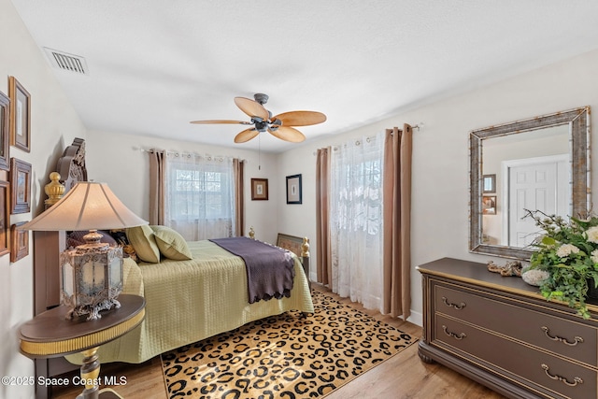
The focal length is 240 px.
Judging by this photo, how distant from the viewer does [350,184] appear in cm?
340

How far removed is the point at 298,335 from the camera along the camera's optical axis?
2490 mm

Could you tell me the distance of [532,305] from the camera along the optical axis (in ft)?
5.13

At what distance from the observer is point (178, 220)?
13.1 feet

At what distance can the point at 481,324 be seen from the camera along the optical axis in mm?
1796

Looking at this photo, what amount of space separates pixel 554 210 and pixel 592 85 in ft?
2.92

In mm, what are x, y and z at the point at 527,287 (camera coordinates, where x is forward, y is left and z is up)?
(1638, -1531, -589)

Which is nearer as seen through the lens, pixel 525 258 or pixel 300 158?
pixel 525 258

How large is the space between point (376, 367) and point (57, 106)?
11.2ft

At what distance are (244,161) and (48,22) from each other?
3.31 meters

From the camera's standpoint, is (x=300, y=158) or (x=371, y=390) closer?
(x=371, y=390)

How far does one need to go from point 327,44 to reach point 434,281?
2.01m

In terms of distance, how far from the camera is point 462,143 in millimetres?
2354

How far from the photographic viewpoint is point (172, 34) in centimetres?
149

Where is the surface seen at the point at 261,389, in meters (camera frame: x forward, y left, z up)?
(1.79, 0.28, -1.39)

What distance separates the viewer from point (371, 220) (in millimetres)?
3145

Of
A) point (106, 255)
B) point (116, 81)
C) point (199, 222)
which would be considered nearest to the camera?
point (106, 255)

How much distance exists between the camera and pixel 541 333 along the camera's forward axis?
154 cm

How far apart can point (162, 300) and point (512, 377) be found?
2.65 metres

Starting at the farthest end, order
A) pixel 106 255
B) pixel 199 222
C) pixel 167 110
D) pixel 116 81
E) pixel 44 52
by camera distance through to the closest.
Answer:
pixel 199 222 → pixel 167 110 → pixel 116 81 → pixel 44 52 → pixel 106 255

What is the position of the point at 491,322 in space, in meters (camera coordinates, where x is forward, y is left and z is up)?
(1.74, -1.38, -0.88)

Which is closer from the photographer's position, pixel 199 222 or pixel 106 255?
pixel 106 255

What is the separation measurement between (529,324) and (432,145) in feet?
5.59
